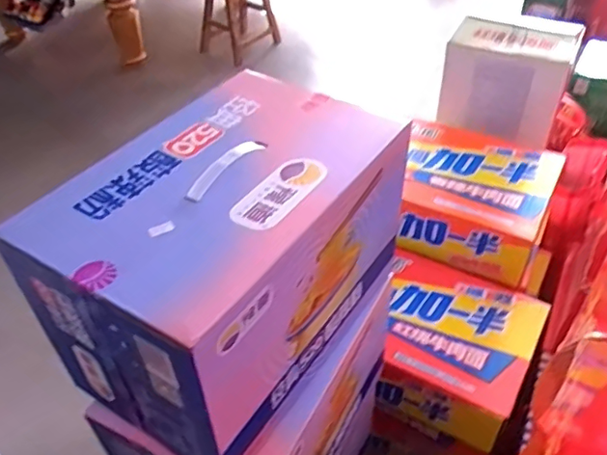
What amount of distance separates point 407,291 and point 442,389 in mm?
237

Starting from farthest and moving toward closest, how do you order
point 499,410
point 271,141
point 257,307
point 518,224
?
point 518,224 > point 499,410 > point 271,141 > point 257,307

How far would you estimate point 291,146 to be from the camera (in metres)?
0.599

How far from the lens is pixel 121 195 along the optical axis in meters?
0.546

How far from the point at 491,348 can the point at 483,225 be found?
0.260 meters

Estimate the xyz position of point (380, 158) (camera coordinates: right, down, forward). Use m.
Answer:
(0.083, -0.074, 0.588)

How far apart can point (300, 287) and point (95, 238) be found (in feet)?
0.644

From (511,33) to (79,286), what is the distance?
4.038ft

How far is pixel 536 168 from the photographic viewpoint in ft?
4.119

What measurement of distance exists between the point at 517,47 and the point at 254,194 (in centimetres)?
105.1

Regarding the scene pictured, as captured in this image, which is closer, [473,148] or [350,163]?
[350,163]

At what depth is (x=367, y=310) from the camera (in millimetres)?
746

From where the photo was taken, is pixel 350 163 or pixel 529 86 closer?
pixel 350 163

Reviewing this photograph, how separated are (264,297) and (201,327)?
0.238 ft

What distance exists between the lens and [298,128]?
24.68 inches

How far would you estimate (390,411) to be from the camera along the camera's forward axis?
1088 millimetres

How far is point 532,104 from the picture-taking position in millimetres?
1366

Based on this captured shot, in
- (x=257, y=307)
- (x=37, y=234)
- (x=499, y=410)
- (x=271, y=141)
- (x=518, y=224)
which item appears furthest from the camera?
(x=518, y=224)

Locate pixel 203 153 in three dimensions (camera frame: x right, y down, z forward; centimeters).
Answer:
(-10.5, -7.7, 58.3)

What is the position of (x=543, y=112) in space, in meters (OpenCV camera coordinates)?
(0.615, -0.295, 1.383)

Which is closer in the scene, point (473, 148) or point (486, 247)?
point (486, 247)

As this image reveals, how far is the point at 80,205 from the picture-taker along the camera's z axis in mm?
531

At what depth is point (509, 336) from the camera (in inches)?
40.98
